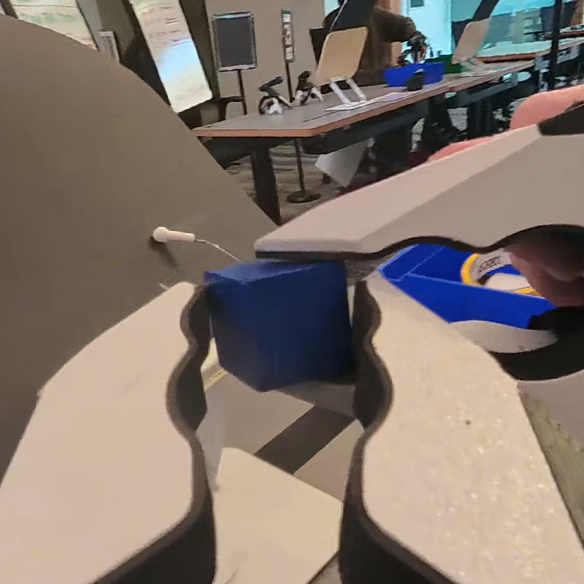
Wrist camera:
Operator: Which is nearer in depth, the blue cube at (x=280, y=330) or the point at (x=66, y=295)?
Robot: The nearer one is the blue cube at (x=280, y=330).
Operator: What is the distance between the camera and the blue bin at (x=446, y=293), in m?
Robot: Maybe 0.557 m.
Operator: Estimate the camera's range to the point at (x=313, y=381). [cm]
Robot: 13.0 cm.
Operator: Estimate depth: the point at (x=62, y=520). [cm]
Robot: It's 6.8 cm away.
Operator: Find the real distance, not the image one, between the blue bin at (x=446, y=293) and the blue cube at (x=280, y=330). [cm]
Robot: About 45.8 cm, straight-line.
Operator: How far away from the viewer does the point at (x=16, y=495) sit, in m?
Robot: Around 0.072 m.
